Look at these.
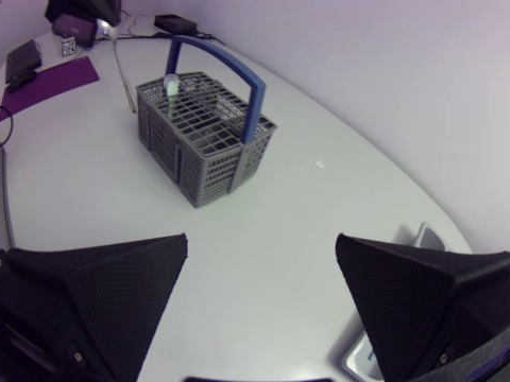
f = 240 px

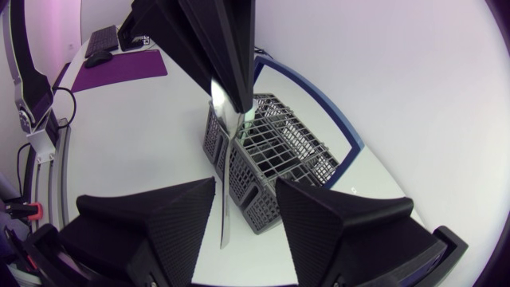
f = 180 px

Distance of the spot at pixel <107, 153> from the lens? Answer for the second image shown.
~11.2 in
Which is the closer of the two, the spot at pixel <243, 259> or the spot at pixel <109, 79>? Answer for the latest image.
the spot at pixel <243, 259>
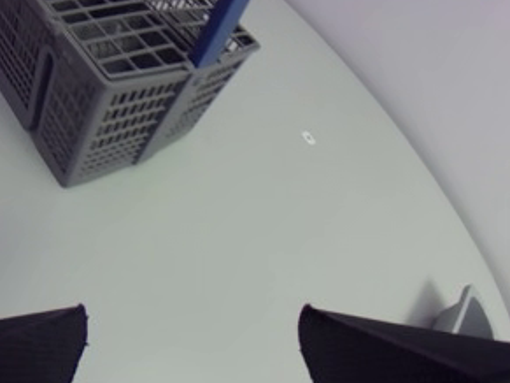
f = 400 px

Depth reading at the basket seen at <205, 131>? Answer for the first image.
~13.0 in
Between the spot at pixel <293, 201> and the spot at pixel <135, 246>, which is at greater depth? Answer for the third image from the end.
the spot at pixel <293, 201>
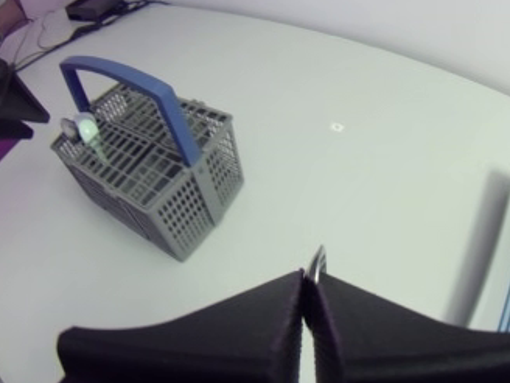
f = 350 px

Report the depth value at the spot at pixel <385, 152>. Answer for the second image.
~21.6 in
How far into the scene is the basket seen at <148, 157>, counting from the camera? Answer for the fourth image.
~14.7 in
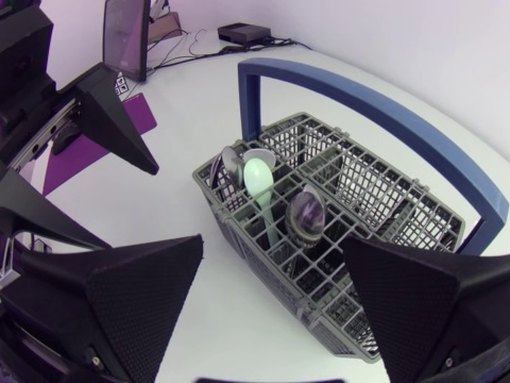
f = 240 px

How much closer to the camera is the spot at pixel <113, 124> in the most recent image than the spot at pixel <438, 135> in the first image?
15.5 in
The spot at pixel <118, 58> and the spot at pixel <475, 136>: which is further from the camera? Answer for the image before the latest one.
the spot at pixel <118, 58>
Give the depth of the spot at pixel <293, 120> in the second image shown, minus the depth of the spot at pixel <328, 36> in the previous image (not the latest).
-14.7 in
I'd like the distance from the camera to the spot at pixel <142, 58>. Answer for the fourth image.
~29.9 in
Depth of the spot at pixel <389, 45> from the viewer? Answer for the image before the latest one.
~25.9 in
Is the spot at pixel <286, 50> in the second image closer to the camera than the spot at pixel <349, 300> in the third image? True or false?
false
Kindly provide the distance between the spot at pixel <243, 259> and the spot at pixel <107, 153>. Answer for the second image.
~12.8 in
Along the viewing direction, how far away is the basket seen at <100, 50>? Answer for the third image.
~8.2 in
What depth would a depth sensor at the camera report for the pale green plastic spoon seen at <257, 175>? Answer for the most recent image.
~8.0 in
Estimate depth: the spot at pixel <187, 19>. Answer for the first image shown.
~39.7 in
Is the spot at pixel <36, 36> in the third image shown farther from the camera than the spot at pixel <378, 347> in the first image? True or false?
true
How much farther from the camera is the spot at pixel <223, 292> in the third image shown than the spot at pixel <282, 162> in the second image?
2.5 in
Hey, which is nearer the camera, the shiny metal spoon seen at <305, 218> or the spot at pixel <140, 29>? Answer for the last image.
the shiny metal spoon seen at <305, 218>
